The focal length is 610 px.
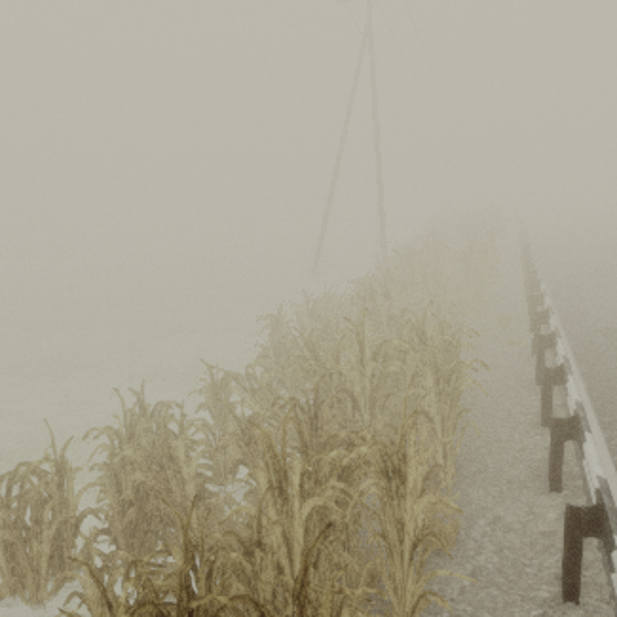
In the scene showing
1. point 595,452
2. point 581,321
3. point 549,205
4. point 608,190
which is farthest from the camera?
point 608,190

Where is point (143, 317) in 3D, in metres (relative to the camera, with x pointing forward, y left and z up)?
(25.88, 7.23, -0.51)

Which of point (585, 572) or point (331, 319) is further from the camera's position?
point (331, 319)

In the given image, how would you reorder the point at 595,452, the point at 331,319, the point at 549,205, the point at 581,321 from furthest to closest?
the point at 549,205 > the point at 581,321 > the point at 331,319 > the point at 595,452

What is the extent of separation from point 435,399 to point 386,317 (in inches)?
217

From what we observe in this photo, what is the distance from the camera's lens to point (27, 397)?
1502 centimetres

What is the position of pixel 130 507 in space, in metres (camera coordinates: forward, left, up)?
(6.13, 1.91, -2.14)

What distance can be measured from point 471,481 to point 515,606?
2.36m

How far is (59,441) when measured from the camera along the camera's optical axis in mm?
11704

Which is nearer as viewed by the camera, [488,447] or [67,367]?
[488,447]

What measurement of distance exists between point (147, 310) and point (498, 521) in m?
23.3

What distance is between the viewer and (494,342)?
45.7 ft

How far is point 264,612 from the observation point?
9.09 feet

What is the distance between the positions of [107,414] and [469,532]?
30.8 feet

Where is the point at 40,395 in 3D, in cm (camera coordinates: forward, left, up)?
(1511, 700, -231)

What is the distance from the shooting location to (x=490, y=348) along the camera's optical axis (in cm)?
1346

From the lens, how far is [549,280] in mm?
21013

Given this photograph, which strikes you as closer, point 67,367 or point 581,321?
point 581,321

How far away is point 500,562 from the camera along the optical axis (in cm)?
561

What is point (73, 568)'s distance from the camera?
19.7ft
